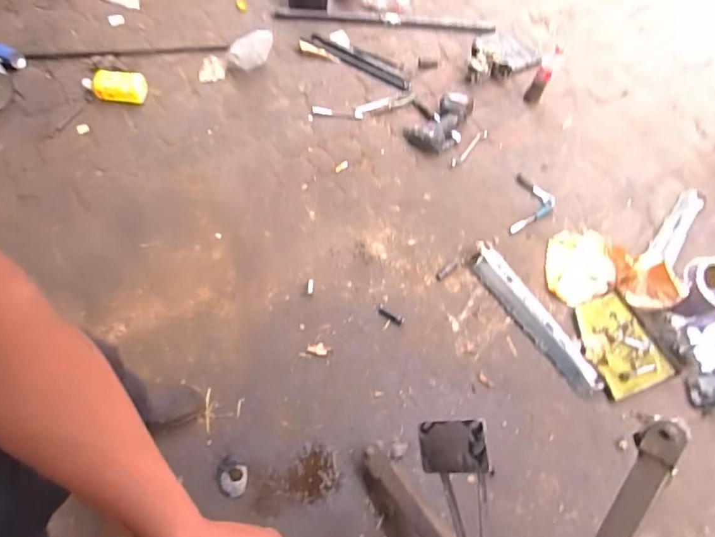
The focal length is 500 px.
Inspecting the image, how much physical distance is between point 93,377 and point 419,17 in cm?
204.9

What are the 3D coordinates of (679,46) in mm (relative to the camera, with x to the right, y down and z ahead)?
(1212, -840, 1973)

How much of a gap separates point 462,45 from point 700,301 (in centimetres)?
118.0

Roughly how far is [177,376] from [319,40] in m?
1.363

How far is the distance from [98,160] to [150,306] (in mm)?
615

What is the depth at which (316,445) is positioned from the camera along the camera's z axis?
4.029 feet

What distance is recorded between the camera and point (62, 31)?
1.939m

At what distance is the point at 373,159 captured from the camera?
5.557 feet

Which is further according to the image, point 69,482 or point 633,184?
point 633,184

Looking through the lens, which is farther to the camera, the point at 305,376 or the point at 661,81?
the point at 661,81

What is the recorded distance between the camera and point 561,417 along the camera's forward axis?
1.273 m

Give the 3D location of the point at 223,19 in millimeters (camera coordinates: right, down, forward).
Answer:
(-570, -1046, 2055)

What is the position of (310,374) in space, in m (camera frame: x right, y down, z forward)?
(-0.126, 0.281, 1.309)

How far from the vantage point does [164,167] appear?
1.646 meters

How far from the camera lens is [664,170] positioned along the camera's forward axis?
1.668 m

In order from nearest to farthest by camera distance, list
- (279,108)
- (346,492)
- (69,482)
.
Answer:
(69,482) < (346,492) < (279,108)

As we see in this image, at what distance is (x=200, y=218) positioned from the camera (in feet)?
5.149

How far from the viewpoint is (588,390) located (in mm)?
1300

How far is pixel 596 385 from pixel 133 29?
2.103 m

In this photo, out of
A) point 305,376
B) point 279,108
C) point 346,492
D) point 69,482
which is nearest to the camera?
point 69,482

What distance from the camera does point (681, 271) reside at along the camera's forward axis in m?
1.427

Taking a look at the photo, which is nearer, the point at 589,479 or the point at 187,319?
the point at 589,479

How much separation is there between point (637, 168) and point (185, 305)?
4.853ft
